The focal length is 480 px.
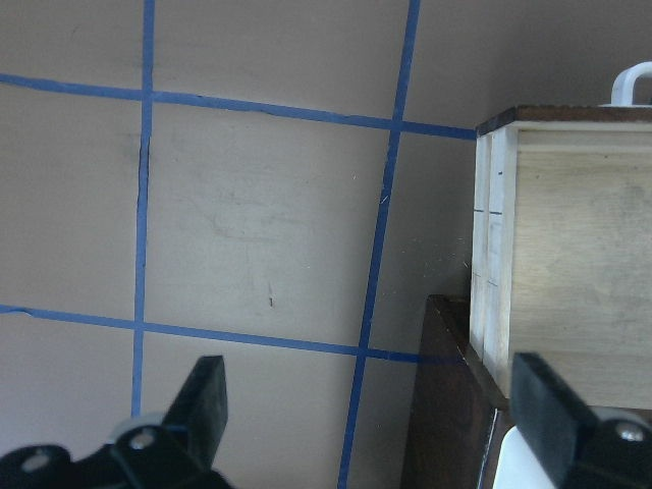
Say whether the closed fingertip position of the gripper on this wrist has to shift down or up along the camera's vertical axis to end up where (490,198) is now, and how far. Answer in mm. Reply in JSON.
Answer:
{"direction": "up", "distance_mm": 70}

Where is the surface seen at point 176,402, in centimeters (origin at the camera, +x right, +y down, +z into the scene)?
(-3.8, 3.9, 11.5)

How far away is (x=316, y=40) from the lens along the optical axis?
439 mm

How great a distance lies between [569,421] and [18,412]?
1.968 feet

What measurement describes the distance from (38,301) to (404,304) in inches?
15.09

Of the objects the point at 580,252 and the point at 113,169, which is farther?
the point at 113,169

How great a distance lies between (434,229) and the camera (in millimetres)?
476

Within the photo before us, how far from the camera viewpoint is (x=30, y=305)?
49.8cm

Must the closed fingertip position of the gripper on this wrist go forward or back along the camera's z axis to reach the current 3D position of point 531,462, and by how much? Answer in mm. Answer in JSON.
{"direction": "forward", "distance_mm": 123}

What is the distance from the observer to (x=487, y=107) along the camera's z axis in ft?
1.480

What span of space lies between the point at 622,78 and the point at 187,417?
344 millimetres

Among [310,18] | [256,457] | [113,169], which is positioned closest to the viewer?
[310,18]

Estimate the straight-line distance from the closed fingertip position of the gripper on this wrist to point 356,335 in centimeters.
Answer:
34.8

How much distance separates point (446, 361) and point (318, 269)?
0.160 metres

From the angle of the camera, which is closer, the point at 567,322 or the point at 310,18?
the point at 567,322

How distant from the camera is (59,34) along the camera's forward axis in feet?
1.444

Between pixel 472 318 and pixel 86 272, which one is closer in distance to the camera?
pixel 472 318

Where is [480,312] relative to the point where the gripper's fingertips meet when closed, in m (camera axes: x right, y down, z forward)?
(0.096, 0.012, 0.193)

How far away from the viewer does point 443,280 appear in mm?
488

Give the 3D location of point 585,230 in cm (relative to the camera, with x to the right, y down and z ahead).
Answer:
(19.1, -1.0, 36.2)

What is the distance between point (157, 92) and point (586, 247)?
398 millimetres

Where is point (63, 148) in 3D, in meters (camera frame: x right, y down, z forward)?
(-0.263, -0.093, 0.463)

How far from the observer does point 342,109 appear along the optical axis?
1.484 ft

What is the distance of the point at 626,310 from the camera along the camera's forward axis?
0.368 metres

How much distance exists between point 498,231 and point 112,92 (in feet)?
1.221

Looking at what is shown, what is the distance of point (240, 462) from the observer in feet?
1.760

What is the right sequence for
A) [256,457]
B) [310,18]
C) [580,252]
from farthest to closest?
[256,457] → [310,18] → [580,252]
